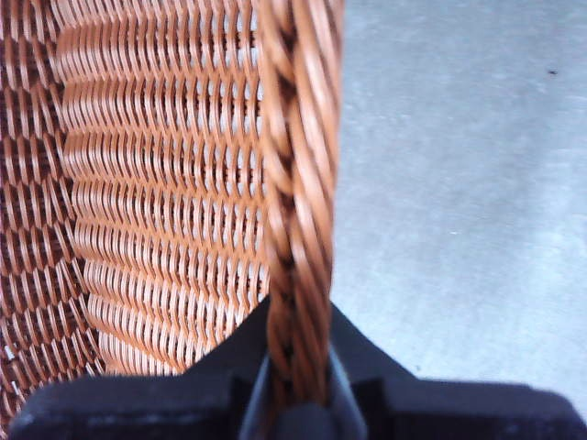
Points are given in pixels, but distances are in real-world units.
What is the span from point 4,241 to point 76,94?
0.087 meters

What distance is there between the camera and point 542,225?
0.323m

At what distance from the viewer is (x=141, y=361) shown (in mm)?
216

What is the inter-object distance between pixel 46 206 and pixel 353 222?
22.8 centimetres

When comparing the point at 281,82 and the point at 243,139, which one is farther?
the point at 243,139

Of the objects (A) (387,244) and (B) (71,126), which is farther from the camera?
(A) (387,244)

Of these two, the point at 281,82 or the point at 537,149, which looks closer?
the point at 281,82

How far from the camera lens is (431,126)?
1.148ft

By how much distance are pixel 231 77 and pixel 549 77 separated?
0.279m

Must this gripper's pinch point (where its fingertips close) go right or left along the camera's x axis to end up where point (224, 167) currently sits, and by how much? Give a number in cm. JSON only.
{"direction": "left", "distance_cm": 3.3}

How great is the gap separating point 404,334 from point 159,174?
0.795ft

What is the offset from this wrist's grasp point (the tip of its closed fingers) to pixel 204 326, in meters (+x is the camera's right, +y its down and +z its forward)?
(-0.045, 0.025, 0.060)

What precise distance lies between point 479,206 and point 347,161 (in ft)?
0.376

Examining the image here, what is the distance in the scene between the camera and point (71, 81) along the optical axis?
0.223 metres

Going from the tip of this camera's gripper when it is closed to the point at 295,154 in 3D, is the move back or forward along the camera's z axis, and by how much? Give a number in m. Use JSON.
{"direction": "back", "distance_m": 0.052}

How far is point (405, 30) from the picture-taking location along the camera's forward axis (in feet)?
1.184

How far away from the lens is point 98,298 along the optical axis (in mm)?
233

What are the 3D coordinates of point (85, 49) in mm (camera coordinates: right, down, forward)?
(-111, -87, 215)

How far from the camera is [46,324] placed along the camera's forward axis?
9.14 inches

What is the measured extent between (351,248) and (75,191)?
216 mm

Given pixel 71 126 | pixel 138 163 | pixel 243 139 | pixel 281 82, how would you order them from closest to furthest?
pixel 281 82
pixel 243 139
pixel 138 163
pixel 71 126

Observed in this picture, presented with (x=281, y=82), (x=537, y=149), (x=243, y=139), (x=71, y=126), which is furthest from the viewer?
(x=537, y=149)

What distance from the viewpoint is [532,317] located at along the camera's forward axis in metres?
0.321

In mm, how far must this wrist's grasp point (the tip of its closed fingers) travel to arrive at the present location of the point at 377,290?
231

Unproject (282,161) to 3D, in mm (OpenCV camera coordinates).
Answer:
(-4, -12, 84)

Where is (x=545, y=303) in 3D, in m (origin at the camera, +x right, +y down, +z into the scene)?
(0.188, 0.066, 0.319)

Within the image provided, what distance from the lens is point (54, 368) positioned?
0.234 m
